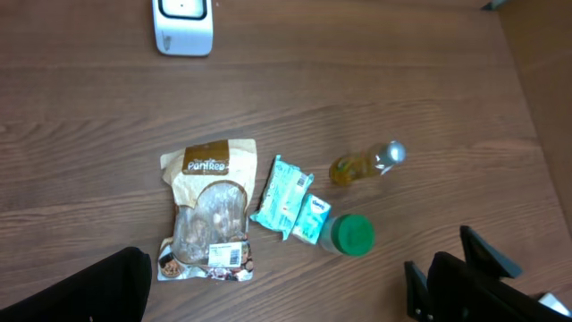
Q: From the camera, how far is the spot at (237,233)?
[A] 3.807 metres [B] 0.913 metres [C] 1.864 metres [D] 0.447 metres
A: [D] 0.447 metres
Q: quick check: the spot at (485,28) or the spot at (405,110) closer to cam?
[A] the spot at (405,110) [B] the spot at (485,28)
A: [A] the spot at (405,110)
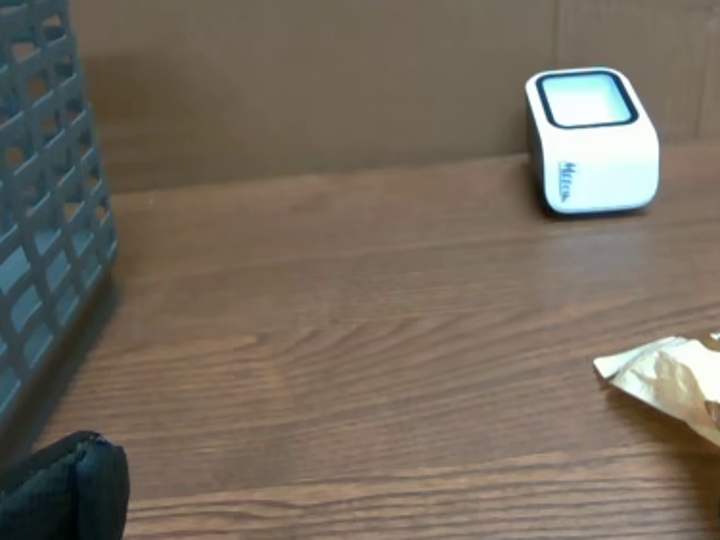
Q: From the camera, how far is the spot at (131,238)?
[A] 1.330 metres [B] 0.858 metres [C] 0.553 metres [D] 0.357 metres
A: [C] 0.553 metres
Q: quick check: the spot at (8,121) or the spot at (525,144) closer to cam?
[A] the spot at (8,121) [B] the spot at (525,144)
A: [A] the spot at (8,121)
